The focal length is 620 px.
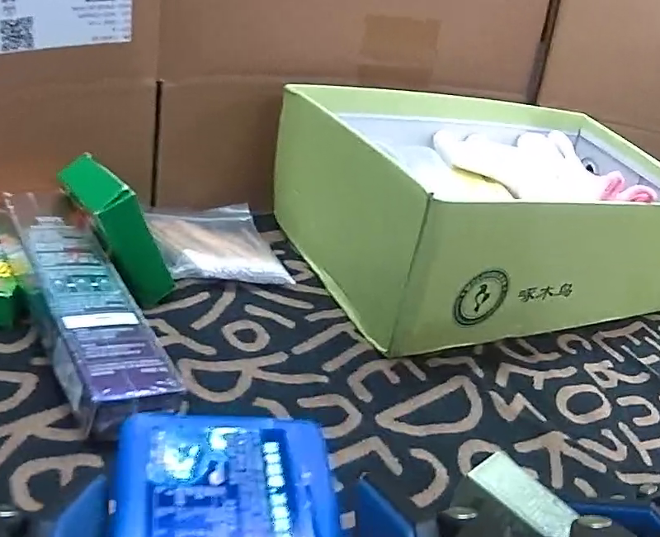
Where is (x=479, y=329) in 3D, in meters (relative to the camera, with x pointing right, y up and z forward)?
(0.079, -0.030, 0.315)

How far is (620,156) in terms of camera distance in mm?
457

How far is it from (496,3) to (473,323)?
0.28 m

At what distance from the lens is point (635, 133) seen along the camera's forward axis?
2.044 feet

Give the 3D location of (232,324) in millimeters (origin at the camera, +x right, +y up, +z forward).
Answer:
(-48, -27, 298)

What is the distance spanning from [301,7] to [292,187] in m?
0.12

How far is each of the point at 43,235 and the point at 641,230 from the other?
1.079 ft

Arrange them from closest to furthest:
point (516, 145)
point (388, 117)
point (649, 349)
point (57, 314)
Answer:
point (57, 314) < point (649, 349) < point (388, 117) < point (516, 145)

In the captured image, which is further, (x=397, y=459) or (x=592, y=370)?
(x=592, y=370)

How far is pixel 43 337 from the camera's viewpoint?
0.775ft

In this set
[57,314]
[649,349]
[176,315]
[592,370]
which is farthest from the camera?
[649,349]

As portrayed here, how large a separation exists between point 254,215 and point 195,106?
0.290ft

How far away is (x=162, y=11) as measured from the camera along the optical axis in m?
0.32

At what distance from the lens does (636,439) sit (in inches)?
11.07

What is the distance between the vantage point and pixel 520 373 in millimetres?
309

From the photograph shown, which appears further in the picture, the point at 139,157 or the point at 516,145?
the point at 516,145

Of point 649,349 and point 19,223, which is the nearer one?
point 19,223

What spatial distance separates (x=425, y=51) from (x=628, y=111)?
299 millimetres

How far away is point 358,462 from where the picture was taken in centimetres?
23.5

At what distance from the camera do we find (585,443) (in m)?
0.27

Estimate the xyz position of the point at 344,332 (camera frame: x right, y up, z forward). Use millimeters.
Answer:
(7, -32, 311)

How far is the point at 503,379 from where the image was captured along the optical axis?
0.30 meters

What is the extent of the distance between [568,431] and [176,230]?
0.788 ft
